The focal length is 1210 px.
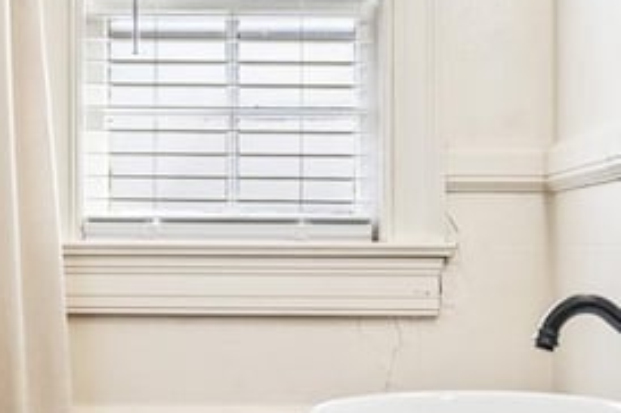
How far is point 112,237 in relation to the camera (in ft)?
8.02

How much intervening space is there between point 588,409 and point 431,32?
1.06 m

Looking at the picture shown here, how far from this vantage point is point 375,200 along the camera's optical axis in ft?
8.12

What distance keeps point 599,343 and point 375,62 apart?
30.4 inches

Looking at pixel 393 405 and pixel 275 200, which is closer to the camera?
pixel 393 405

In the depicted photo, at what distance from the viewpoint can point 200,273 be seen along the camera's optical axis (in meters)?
2.37

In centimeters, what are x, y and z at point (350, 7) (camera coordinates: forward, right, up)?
(251, 8, 40)

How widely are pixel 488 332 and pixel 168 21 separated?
900 mm

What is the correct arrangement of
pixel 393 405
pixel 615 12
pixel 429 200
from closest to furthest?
pixel 393 405 < pixel 615 12 < pixel 429 200

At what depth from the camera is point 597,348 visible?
6.81 feet

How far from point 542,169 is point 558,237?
14cm

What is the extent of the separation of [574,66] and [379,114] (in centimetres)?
40

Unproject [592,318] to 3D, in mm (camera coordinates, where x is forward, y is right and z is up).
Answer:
(2113, 490, -196)

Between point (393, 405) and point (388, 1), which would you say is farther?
point (388, 1)

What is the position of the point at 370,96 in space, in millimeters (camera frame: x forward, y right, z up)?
(2503, 122, 224)

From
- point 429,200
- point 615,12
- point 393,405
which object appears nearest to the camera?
point 393,405

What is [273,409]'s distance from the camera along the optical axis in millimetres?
2367

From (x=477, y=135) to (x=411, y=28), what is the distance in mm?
248

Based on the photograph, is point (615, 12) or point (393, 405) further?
point (615, 12)

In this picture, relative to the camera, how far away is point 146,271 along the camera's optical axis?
7.75 ft

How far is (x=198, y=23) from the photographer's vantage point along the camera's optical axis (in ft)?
8.17

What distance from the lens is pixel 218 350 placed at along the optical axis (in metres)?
2.38

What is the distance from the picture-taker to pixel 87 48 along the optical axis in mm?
2462
